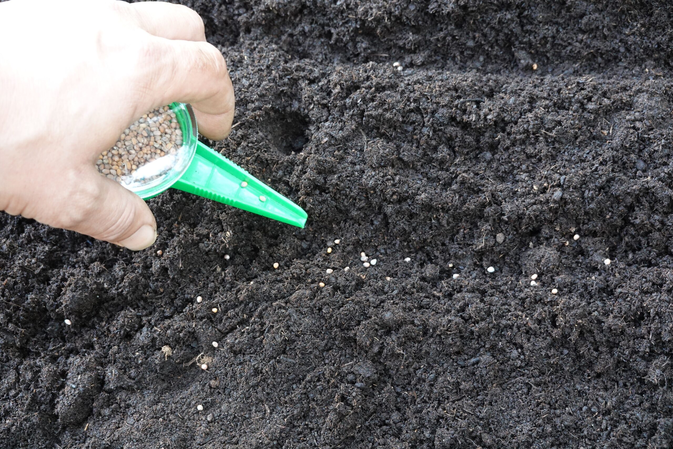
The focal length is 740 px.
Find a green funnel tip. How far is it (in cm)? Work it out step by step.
Location: (236, 188)
Opposite edges: (189, 166), (305, 220)
Apparent size = sqrt((305 - 189)^2 + (220 - 166)^2) = 128 px
Real size: about 6.8 cm
Depth = focal length * real size / apparent size = 740 * 6.8 / 128 = 39.3 cm
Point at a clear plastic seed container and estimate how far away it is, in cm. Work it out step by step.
Location: (152, 150)
Opposite edges: (113, 180), (194, 116)
Apparent size = sqrt((194 - 113)^2 + (180 - 116)^2) = 103 px
Real size: about 5.1 cm
Depth = focal length * real size / apparent size = 740 * 5.1 / 103 = 36.6 cm
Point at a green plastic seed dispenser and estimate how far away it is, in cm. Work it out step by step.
Location: (201, 171)
Opposite edges: (120, 139), (306, 216)
Apparent size = sqrt((306 - 120)^2 + (216 - 139)^2) = 201 px
Real size: about 10.6 cm
Depth = focal length * real size / apparent size = 740 * 10.6 / 201 = 39.0 cm
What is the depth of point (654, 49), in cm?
44.3
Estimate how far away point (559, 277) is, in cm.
39.6
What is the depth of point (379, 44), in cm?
47.0
